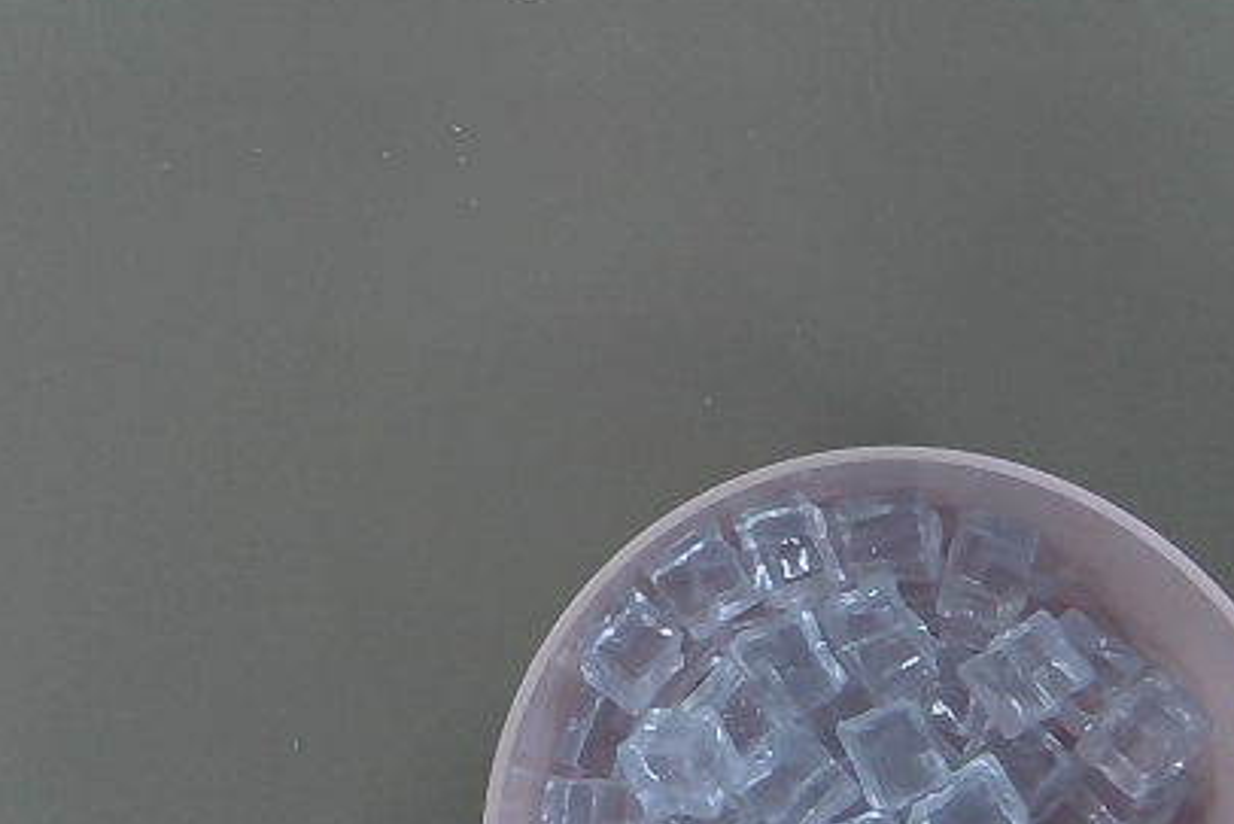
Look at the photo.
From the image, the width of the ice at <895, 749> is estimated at 0.9 inches.
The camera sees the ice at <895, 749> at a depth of 14.4 inches.
